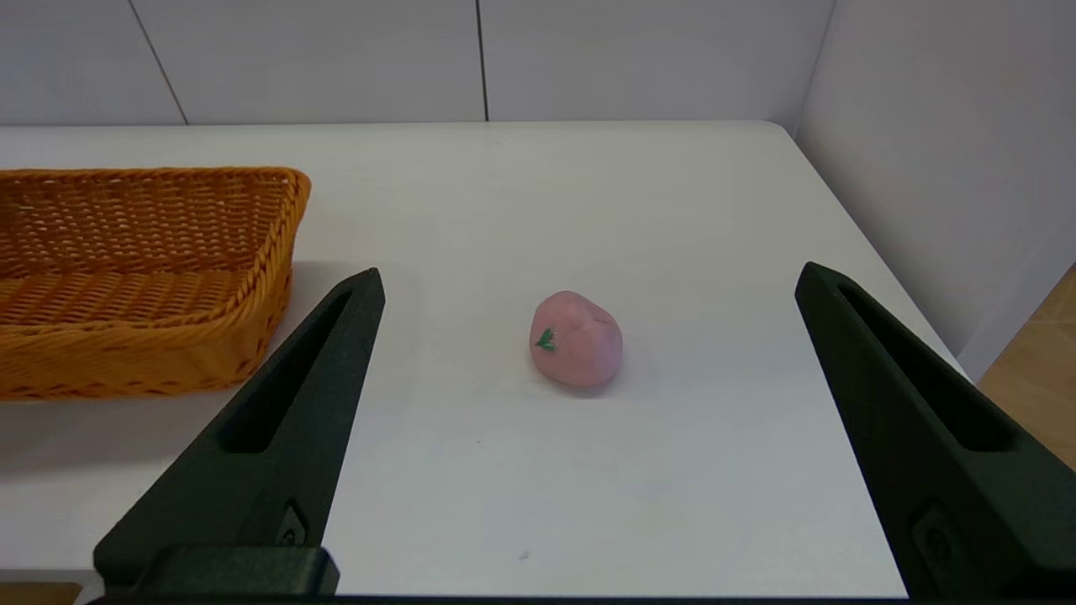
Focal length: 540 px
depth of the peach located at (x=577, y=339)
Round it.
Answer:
about 31 centimeters
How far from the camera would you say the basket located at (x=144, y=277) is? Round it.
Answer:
about 42 centimeters
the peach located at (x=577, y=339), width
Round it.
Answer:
about 6 centimeters
